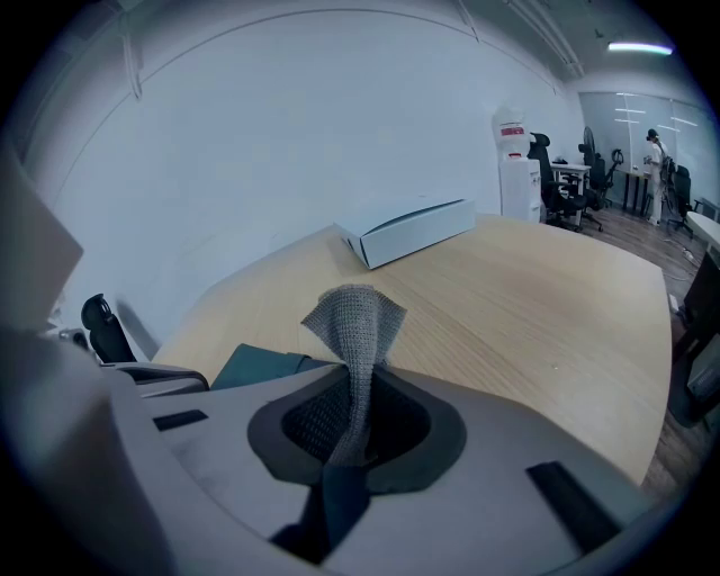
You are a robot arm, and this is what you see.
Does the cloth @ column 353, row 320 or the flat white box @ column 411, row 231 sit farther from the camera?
The flat white box.
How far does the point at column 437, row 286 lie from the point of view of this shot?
~20.2 centimetres.
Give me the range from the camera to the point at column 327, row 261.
~39.7 centimetres.
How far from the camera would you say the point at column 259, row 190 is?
~70.2 centimetres.
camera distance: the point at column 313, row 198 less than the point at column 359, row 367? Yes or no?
No.
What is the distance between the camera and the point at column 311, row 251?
~53.1 centimetres.
